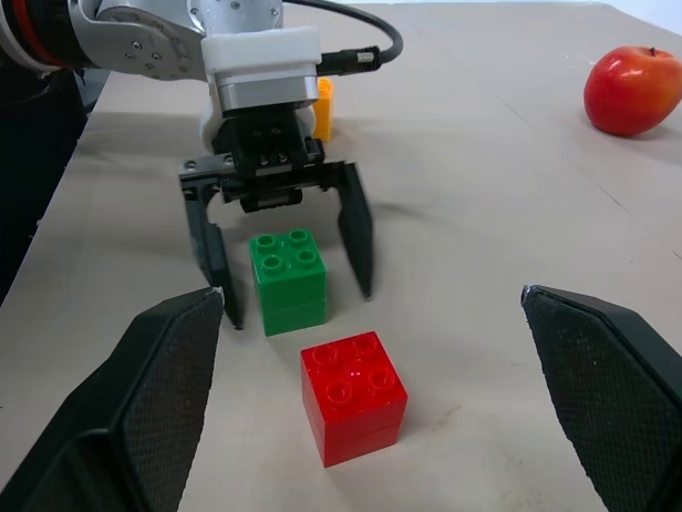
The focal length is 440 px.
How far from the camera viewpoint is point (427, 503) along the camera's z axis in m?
0.161

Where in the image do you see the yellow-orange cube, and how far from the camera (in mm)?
(323, 109), 323 mm

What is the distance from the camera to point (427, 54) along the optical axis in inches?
20.02

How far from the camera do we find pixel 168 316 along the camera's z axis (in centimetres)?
7.5

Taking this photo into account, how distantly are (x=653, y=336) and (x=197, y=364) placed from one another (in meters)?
0.079

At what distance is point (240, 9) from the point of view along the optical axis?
0.229 m

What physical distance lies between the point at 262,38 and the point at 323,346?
115mm

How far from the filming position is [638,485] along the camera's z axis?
6.6 centimetres

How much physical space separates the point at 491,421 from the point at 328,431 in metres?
0.079

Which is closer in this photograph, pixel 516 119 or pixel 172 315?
pixel 172 315

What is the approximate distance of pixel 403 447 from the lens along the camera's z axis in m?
0.175

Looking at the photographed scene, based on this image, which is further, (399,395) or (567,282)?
(567,282)

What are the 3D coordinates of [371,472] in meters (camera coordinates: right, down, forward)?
(0.012, 0.083, 0.168)

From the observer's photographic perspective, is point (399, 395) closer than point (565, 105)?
Yes

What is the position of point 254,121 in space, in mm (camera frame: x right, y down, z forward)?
(-43, -66, 215)

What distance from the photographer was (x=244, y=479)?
164 mm

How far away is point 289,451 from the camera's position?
0.567 feet

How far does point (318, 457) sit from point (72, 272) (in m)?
0.167
